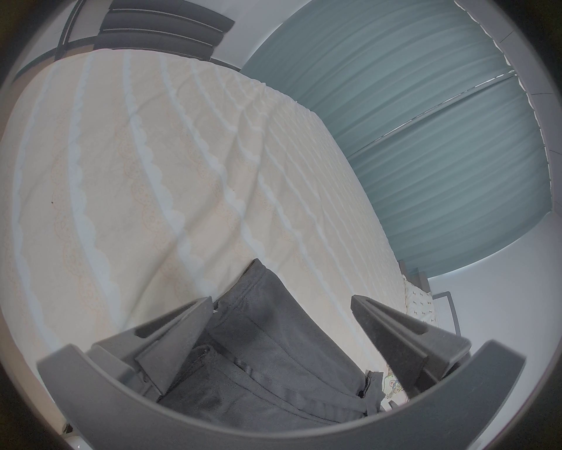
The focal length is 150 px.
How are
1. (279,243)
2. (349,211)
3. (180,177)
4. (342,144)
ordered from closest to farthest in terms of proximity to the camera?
(180,177) → (279,243) → (349,211) → (342,144)

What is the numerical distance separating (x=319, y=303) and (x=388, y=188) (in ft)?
4.790

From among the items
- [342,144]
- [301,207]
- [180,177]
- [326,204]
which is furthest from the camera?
[342,144]

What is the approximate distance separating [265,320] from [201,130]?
256mm

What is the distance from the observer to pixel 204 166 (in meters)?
0.168

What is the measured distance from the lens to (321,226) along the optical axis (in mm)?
321

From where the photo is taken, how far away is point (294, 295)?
198 mm

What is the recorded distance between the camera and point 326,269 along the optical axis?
275 mm

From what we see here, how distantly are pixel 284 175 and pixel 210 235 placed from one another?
7.76 inches

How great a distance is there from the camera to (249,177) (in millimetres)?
213

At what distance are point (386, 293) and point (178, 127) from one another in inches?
33.38

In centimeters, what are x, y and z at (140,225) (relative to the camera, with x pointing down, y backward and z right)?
(0.0, -10.2, -12.1)

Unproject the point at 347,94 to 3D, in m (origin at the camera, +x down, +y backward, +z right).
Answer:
(-1.204, -1.061, 0.616)

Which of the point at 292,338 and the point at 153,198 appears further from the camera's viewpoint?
the point at 292,338

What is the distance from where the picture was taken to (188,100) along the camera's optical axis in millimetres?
181

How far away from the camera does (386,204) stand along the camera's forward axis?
1.296 metres

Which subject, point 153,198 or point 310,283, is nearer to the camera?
point 153,198

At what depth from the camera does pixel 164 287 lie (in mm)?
101

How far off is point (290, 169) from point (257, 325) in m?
0.291

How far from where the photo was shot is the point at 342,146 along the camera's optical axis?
1271 mm

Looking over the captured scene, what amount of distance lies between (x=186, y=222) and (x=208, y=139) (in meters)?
0.130

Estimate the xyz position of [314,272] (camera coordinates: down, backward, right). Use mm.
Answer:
(80, -246, 56)

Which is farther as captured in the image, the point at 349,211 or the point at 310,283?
the point at 349,211
